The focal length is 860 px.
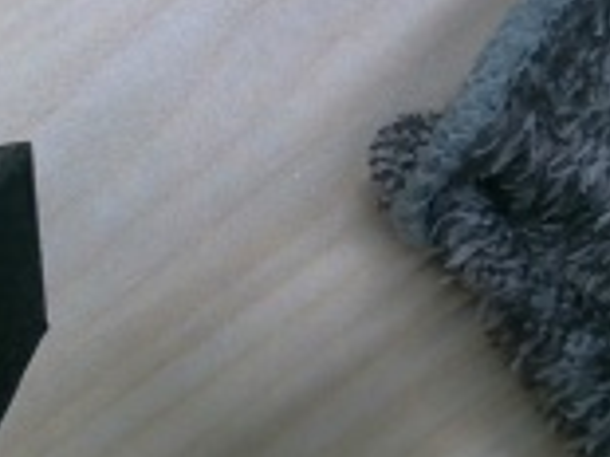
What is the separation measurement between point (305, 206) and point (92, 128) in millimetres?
36

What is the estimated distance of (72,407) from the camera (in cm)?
12.4

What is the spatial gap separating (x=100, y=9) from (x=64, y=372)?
0.06 meters

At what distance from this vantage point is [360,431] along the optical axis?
0.13 meters

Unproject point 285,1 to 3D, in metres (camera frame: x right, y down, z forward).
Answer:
(-0.003, -0.038, 0.141)

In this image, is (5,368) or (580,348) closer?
(5,368)

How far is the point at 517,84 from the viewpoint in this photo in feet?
0.42

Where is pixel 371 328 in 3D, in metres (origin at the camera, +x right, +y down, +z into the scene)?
(0.010, 0.015, 0.130)

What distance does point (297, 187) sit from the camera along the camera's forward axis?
0.13 meters

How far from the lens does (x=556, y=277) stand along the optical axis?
0.13 meters

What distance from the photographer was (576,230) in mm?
134

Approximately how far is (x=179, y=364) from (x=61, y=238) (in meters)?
0.03

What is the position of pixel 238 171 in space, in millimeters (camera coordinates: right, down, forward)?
(-11, -9, 134)

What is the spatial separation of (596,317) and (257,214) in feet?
0.18

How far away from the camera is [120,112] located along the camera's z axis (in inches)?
5.29

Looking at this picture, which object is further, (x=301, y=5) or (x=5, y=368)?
(x=301, y=5)

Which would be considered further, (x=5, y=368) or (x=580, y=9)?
(x=580, y=9)

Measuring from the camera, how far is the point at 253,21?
140 mm

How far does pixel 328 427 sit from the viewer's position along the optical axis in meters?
0.13

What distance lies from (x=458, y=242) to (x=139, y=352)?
0.05 meters

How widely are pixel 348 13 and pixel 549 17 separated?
0.03 meters
